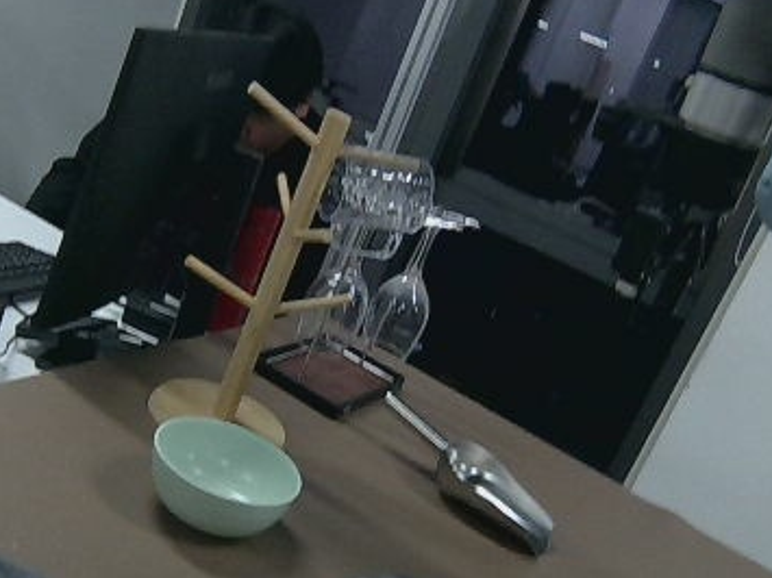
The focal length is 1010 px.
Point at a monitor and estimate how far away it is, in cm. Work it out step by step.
Pixel: (166, 185)
Opposite edges: (130, 295), (208, 30)
Apparent span = sqrt((208 - 130)^2 + (295 - 30)^2) = 276 px
Physical span ≈ 32.7 cm
Depth = focal length * physical span / apparent span = 1010 * 32.7 / 276 = 119.7 cm
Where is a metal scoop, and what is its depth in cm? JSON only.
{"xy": [475, 483], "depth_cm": 107.5}
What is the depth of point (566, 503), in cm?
120.8
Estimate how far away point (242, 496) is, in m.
0.903
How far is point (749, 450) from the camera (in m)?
2.406
